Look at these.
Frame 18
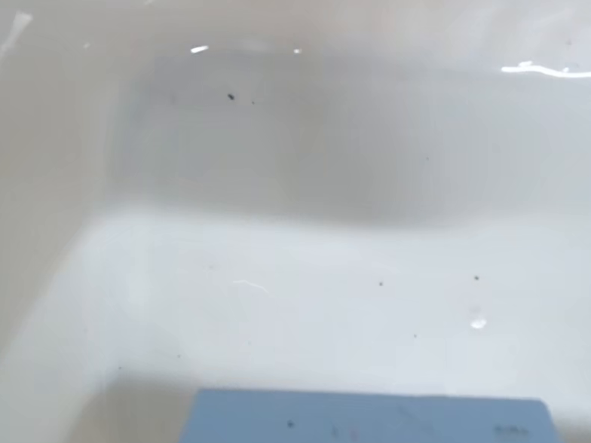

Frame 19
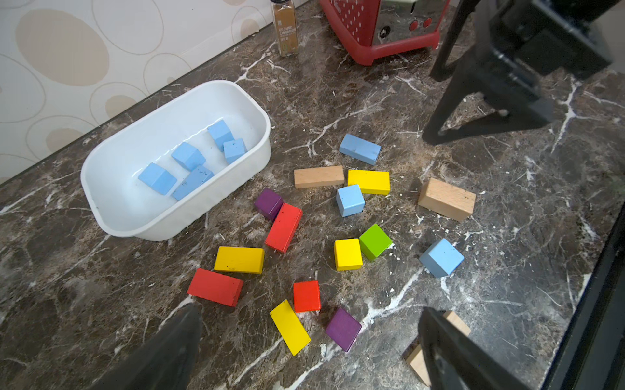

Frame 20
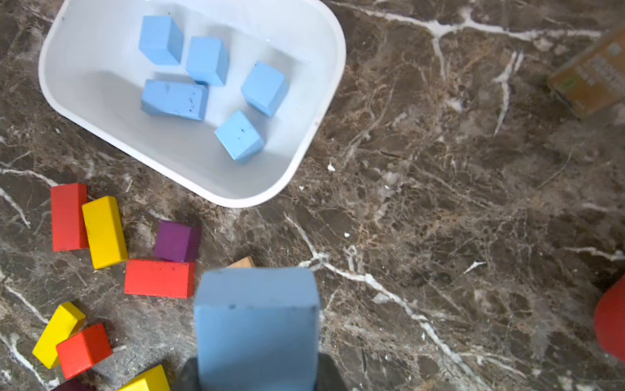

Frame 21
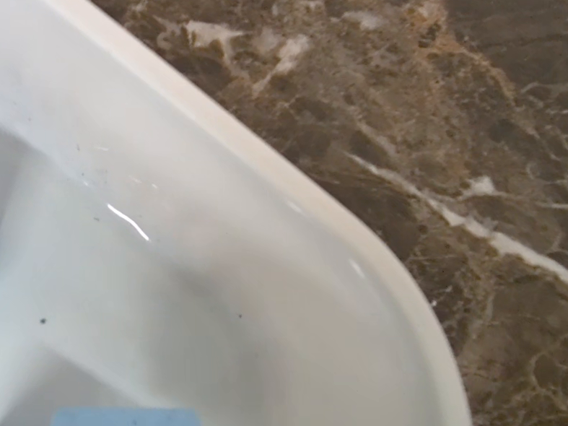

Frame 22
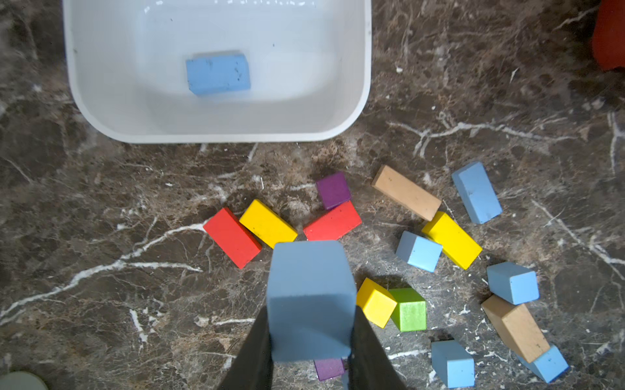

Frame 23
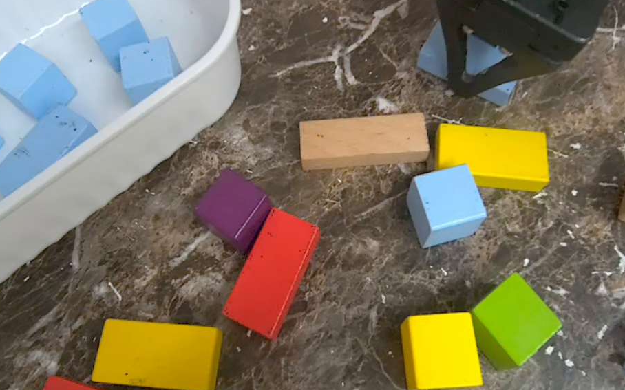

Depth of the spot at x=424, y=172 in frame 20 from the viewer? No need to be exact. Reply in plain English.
The distance from the camera to the spot at x=424, y=172 in frame 20 is 30 cm.
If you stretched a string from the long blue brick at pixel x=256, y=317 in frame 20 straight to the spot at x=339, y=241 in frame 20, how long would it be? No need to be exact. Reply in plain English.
As the crow flies, the long blue brick at pixel x=256, y=317 in frame 20 to the spot at x=339, y=241 in frame 20 is 23 cm.
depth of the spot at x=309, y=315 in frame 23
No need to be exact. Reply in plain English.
Relative to the camera, the spot at x=309, y=315 in frame 23 sits at a depth of 25 cm.
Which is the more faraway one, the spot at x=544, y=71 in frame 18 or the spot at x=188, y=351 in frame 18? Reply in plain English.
Given the spot at x=544, y=71 in frame 18 and the spot at x=188, y=351 in frame 18, the farther one from the lens is the spot at x=188, y=351 in frame 18.
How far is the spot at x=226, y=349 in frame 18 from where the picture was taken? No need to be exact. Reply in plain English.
The depth of the spot at x=226, y=349 in frame 18 is 16 cm.
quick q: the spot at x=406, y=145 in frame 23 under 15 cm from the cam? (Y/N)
N
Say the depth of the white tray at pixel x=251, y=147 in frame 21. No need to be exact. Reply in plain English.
In camera coordinates, the white tray at pixel x=251, y=147 in frame 21 has a depth of 9 cm.
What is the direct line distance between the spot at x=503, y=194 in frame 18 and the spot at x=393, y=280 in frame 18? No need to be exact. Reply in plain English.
The spot at x=393, y=280 in frame 18 lies at a distance from the spot at x=503, y=194 in frame 18 of about 4 cm.
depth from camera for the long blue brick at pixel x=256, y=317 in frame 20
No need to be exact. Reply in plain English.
From the look of it, the long blue brick at pixel x=256, y=317 in frame 20 is 7 cm from the camera.
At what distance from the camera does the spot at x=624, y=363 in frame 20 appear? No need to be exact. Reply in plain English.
The camera is separated from the spot at x=624, y=363 in frame 20 by 29 cm.
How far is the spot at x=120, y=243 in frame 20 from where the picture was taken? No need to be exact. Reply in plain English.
Relative to the camera, the spot at x=120, y=243 in frame 20 sits at a depth of 29 cm.
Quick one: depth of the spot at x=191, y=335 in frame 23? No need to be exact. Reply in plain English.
Along the camera's viewing axis, the spot at x=191, y=335 in frame 23 is 24 cm out.
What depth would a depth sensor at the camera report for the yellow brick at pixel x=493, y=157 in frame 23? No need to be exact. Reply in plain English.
The range from the camera to the yellow brick at pixel x=493, y=157 in frame 23 is 26 cm.
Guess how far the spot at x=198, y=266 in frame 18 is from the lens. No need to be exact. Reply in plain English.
The camera is separated from the spot at x=198, y=266 in frame 18 by 15 cm.
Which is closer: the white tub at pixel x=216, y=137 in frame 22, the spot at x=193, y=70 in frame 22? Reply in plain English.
Between the white tub at pixel x=216, y=137 in frame 22 and the spot at x=193, y=70 in frame 22, the one closer to the camera is the white tub at pixel x=216, y=137 in frame 22.
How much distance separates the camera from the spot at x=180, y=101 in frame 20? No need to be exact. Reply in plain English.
The picture puts the spot at x=180, y=101 in frame 20 at a depth of 29 cm.
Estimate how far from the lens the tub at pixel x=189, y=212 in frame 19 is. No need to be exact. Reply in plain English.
In camera coordinates, the tub at pixel x=189, y=212 in frame 19 has a depth of 29 cm.
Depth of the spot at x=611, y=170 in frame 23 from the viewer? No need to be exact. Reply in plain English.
In camera coordinates, the spot at x=611, y=170 in frame 23 has a depth of 27 cm.
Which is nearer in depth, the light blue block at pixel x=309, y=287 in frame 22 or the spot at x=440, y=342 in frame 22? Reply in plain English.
Looking at the light blue block at pixel x=309, y=287 in frame 22 and the spot at x=440, y=342 in frame 22, what sits nearer the lens is the light blue block at pixel x=309, y=287 in frame 22.
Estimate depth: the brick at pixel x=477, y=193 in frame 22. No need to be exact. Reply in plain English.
The brick at pixel x=477, y=193 in frame 22 lies at roughly 24 cm from the camera.
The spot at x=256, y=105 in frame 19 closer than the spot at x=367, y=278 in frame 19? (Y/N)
N
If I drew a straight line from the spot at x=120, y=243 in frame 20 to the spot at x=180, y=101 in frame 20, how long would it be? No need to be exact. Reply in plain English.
The actual distance between the spot at x=120, y=243 in frame 20 and the spot at x=180, y=101 in frame 20 is close to 14 cm.
